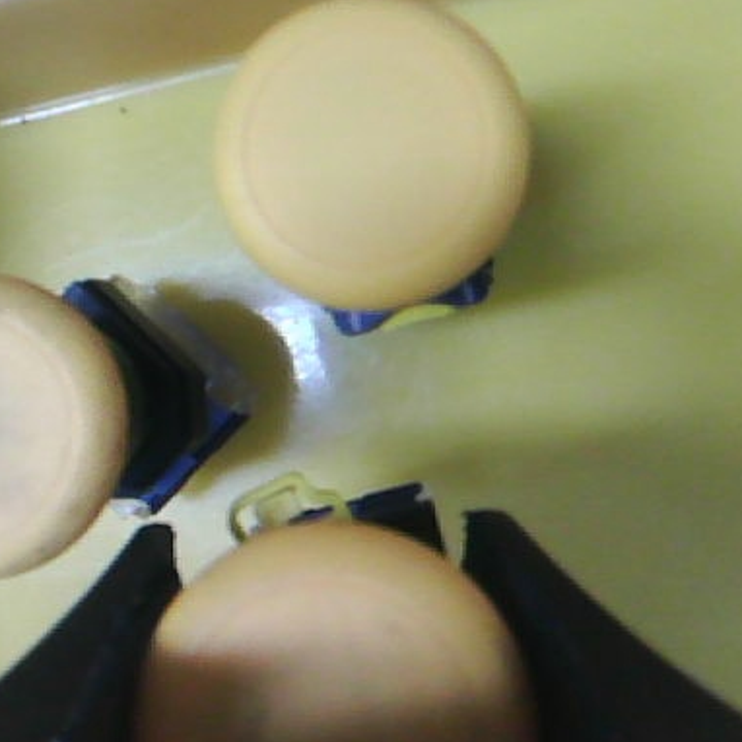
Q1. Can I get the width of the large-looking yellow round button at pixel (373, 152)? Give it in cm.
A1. 3.7

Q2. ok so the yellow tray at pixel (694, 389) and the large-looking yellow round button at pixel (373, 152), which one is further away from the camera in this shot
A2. yellow tray

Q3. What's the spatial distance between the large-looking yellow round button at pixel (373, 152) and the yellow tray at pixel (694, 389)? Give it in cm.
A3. 10.0

